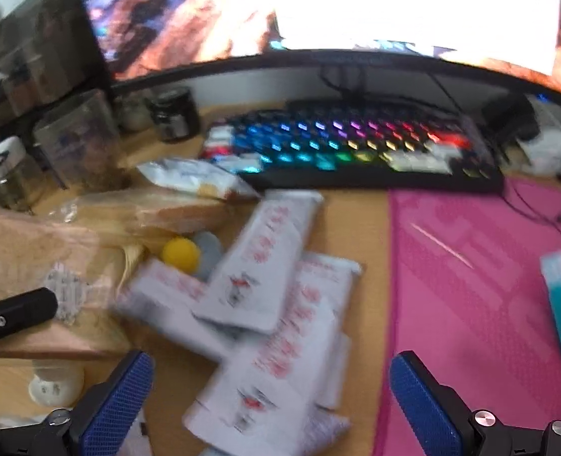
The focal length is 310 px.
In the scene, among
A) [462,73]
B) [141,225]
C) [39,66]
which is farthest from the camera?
[39,66]

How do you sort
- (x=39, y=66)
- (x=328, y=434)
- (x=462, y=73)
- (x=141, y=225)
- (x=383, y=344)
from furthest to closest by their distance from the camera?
(x=39, y=66), (x=462, y=73), (x=141, y=225), (x=383, y=344), (x=328, y=434)

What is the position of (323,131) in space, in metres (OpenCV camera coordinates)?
(0.043, -0.097, 0.300)

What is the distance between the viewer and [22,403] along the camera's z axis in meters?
0.155

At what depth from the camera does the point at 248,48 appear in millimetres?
263

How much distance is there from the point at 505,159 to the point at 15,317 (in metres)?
0.462

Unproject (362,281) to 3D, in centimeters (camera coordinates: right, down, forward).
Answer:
(5.7, 3.6, 20.8)

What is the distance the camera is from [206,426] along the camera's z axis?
117 mm

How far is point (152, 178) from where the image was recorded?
0.270 meters

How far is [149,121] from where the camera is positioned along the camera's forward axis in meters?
0.446

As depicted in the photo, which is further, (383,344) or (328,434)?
(383,344)

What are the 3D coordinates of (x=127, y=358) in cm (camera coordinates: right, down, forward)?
(-5.6, 4.6, 9.6)

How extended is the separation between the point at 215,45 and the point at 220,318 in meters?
0.254

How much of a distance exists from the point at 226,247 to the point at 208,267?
3.6cm

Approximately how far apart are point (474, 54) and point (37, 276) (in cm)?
38.1

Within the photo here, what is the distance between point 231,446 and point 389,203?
22.4cm

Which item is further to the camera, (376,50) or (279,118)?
(279,118)

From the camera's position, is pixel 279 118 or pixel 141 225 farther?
pixel 279 118

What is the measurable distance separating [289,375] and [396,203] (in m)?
0.176

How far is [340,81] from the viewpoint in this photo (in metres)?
0.386

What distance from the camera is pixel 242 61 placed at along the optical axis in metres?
0.274

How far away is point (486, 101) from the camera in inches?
13.82

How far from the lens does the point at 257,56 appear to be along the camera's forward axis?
0.269 metres
